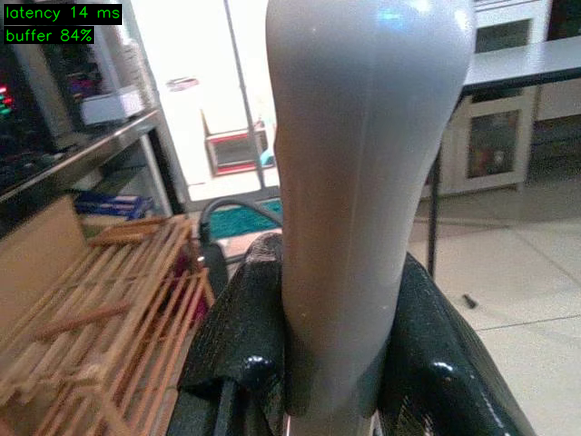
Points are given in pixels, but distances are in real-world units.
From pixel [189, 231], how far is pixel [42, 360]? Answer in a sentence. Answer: In the real scene, pixel [189, 231] and pixel [42, 360] are separated by 459 mm, point to point.
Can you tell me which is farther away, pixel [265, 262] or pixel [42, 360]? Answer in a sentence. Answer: In this photo, of pixel [265, 262] and pixel [42, 360], the more distant one is pixel [42, 360].
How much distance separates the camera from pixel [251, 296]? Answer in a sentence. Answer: From the viewpoint of this photo, pixel [251, 296] is 64 mm away.
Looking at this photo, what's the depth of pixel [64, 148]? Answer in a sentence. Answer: The distance from the camera to pixel [64, 148] is 970 mm.
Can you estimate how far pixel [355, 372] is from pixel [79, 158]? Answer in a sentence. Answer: As the crow flies, pixel [79, 158] to pixel [355, 372] is 1121 mm.
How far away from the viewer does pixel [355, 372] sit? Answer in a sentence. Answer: The camera sees pixel [355, 372] at a depth of 63 mm.
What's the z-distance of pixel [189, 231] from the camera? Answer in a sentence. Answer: The distance from the camera to pixel [189, 231] comes out to 983 mm.
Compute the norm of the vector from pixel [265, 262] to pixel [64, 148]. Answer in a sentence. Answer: The vector from pixel [265, 262] to pixel [64, 148] has a length of 1097 mm.
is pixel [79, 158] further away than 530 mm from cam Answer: Yes
